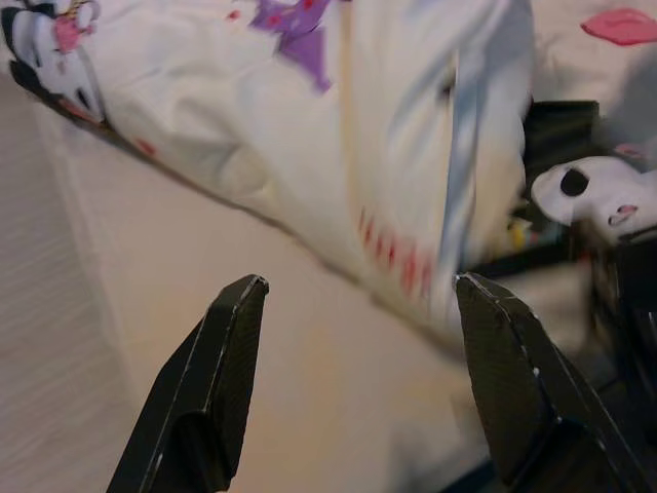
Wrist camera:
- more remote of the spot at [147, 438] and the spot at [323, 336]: spot at [323, 336]
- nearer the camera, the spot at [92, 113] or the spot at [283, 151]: spot at [283, 151]
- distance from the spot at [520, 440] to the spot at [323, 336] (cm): 24.0
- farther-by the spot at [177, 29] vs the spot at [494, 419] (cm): 24.0
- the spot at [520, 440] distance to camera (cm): 7.8
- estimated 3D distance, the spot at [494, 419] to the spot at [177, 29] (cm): 35.3
